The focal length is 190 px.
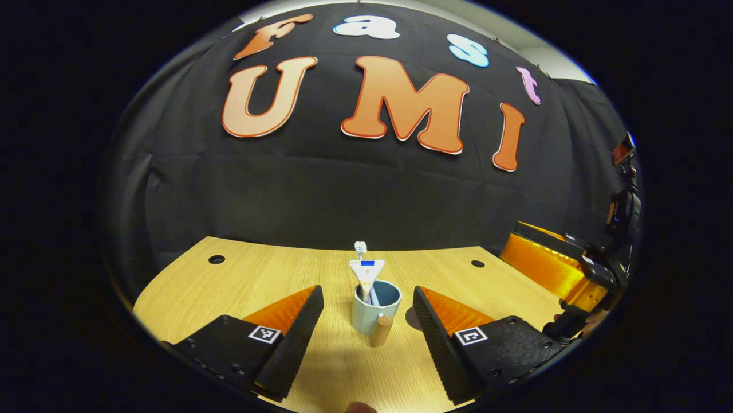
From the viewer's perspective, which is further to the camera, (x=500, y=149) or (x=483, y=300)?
(x=500, y=149)

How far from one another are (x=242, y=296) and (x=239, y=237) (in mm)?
327

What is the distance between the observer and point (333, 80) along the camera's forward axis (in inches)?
15.22

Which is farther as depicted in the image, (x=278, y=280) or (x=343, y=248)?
(x=343, y=248)

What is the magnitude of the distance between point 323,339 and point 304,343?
0.817ft

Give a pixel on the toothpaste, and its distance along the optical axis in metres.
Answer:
(367, 274), 0.248 metres

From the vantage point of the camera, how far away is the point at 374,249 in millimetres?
629

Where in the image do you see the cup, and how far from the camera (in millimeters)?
(375, 309), 238 millimeters

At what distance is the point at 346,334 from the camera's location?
27.7 centimetres

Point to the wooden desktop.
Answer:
(240, 280)

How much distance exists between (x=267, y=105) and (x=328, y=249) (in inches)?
22.33

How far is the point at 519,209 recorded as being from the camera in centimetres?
63.9

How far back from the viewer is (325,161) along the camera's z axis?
48.7 centimetres

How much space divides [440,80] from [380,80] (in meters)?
0.20

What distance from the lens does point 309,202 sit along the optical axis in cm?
53.3

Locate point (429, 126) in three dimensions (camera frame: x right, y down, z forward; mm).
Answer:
(189, -282, 467)

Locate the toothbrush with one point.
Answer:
(361,248)

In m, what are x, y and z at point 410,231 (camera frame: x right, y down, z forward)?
(0.155, 0.082, 0.614)

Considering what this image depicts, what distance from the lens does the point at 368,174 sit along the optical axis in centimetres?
51.5

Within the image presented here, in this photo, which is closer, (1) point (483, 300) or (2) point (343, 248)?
(1) point (483, 300)

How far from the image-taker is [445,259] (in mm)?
602
